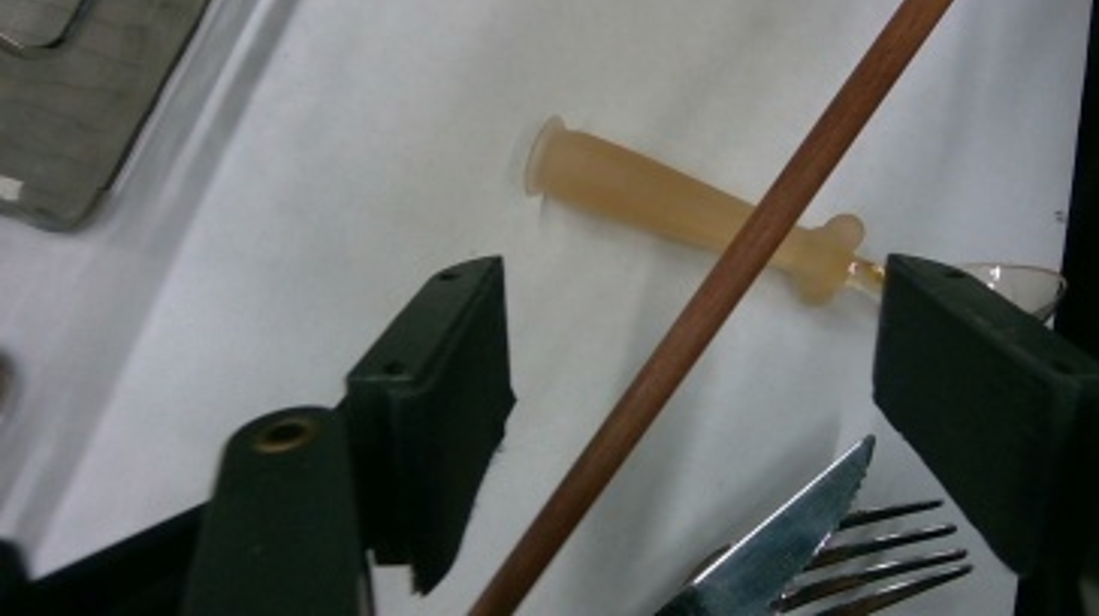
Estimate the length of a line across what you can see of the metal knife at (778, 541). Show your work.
Physical size ≈ 1.3 cm
Opposite edges: (762, 521), (802, 571)
Size in the image = √((802 - 762)² + (571 - 521)²) = 64 px
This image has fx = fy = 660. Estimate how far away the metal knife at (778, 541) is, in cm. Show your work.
Depth = focal length · physical size / size in the image = 660 · 1.3 / 64 = 13.4 cm
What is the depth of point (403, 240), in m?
0.170
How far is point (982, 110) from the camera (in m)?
0.175
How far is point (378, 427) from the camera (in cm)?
6.5
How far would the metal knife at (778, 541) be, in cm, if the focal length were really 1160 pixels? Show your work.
Depth = focal length · physical size / size in the image = 1160 · 1.3 / 64 = 23.6 cm
